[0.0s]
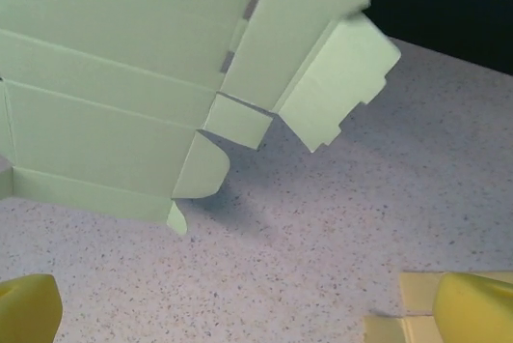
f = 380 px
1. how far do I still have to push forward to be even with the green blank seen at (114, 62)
180 mm
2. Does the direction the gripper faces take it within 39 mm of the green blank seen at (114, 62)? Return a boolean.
false
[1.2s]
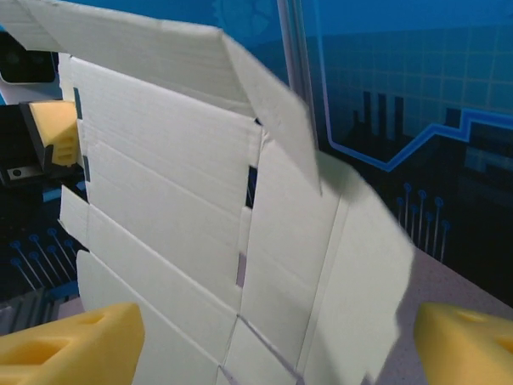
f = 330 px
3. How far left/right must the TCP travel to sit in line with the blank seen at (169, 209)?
left by 57 mm
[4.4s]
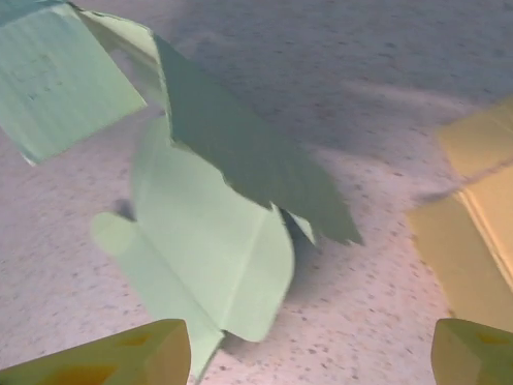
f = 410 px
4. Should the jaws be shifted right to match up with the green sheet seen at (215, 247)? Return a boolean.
false
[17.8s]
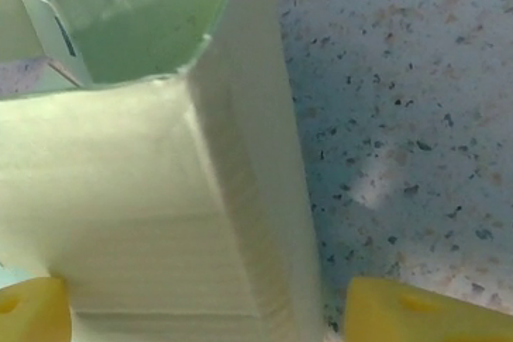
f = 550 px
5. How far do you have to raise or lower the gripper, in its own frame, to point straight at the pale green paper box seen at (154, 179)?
up by 33 mm
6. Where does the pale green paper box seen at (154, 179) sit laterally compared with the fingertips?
left by 7 mm
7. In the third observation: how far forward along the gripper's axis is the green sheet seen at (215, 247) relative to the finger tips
191 mm
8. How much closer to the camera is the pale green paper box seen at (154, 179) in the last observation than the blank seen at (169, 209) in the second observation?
110 mm
